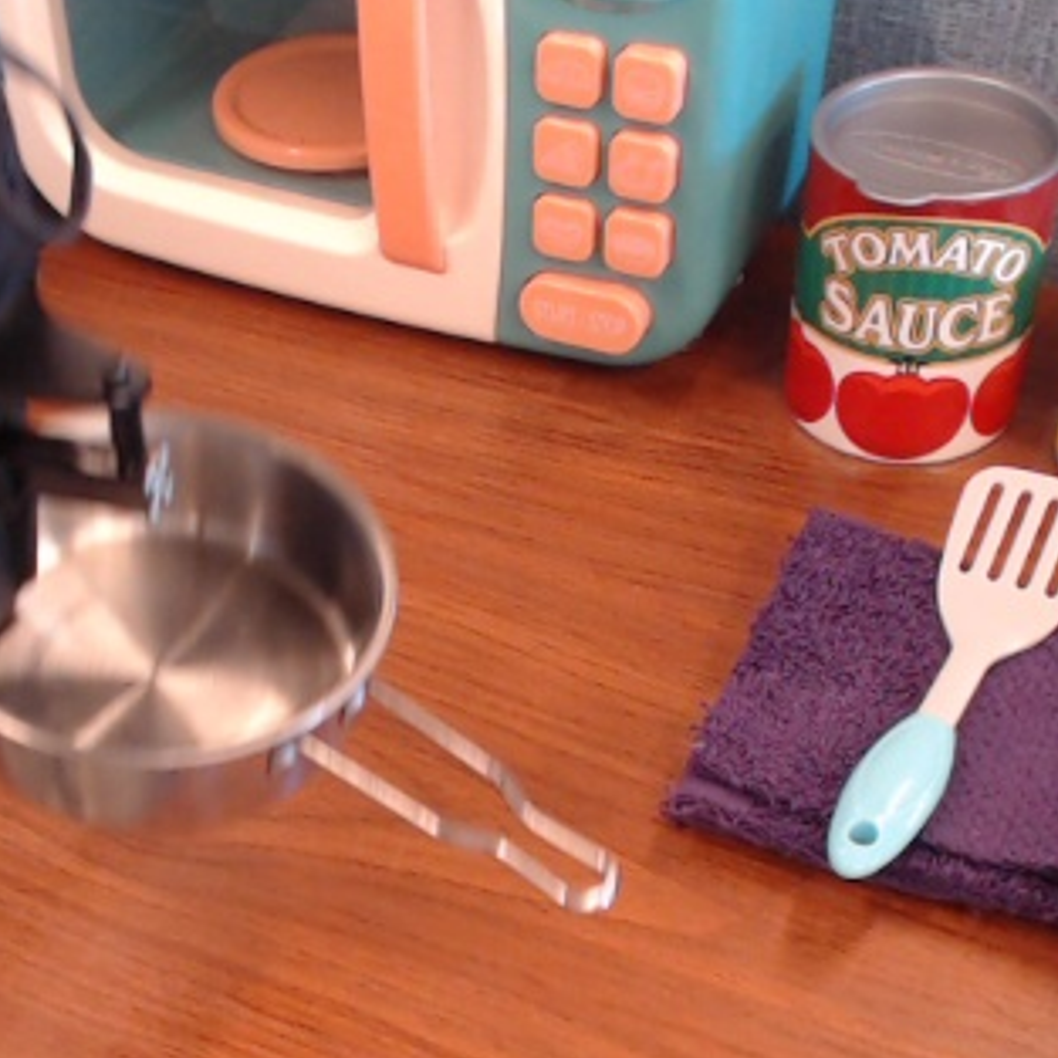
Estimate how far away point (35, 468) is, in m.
0.394
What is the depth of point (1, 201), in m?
0.386
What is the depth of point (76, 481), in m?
0.393
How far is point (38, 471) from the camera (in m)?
0.395
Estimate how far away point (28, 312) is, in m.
0.392
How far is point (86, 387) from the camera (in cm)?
37.4
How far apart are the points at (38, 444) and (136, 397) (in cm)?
2.8
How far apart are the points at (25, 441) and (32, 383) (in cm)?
2.1
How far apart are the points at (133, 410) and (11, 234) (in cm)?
4.5
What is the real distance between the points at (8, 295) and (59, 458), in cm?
3.4
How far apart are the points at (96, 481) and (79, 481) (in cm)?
0.4
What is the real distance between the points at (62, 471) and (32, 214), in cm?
5.1
